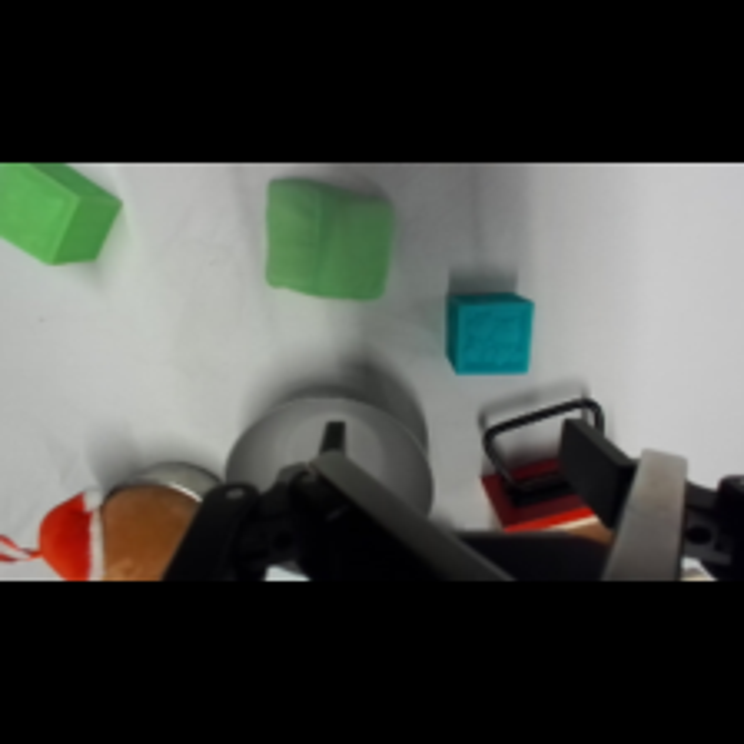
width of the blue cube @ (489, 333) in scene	6 cm
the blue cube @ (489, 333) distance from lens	30 cm
